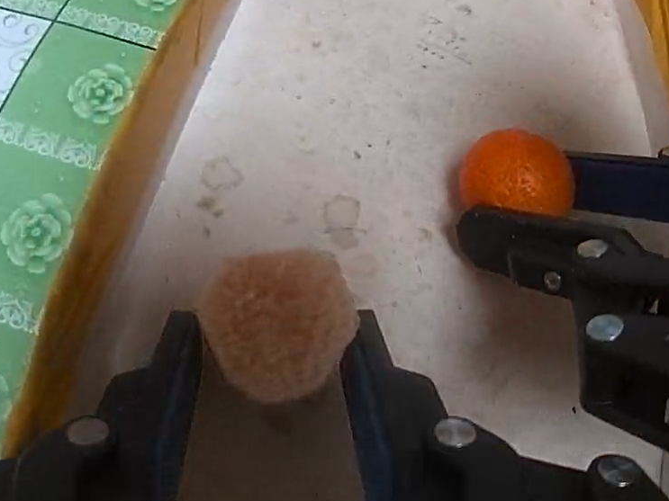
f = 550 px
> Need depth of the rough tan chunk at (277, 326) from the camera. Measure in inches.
Approx. 4.0 inches.
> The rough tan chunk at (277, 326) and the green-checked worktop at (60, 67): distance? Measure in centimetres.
Approx. 11.3 centimetres.
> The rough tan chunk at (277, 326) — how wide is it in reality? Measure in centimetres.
Approx. 2.9 centimetres.
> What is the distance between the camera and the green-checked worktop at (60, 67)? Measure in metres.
Approx. 0.165 metres.
